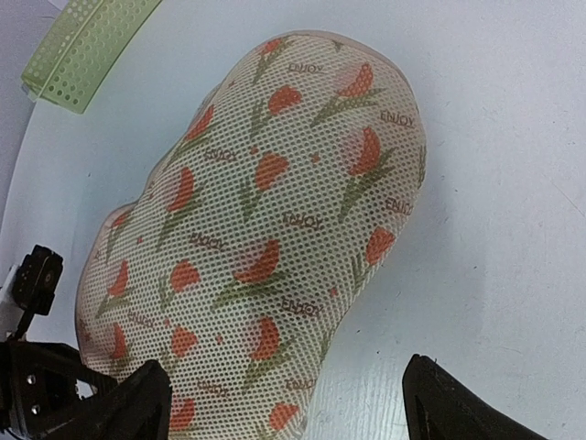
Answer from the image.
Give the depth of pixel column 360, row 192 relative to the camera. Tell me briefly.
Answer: Depth: 16.7 centimetres.
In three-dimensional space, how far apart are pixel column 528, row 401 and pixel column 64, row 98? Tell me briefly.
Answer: My estimate is 59.4 centimetres.
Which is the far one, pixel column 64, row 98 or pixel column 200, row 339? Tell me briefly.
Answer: Looks like pixel column 64, row 98.
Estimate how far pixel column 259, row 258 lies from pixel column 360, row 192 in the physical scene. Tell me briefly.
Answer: Looks like 6.5 centimetres.
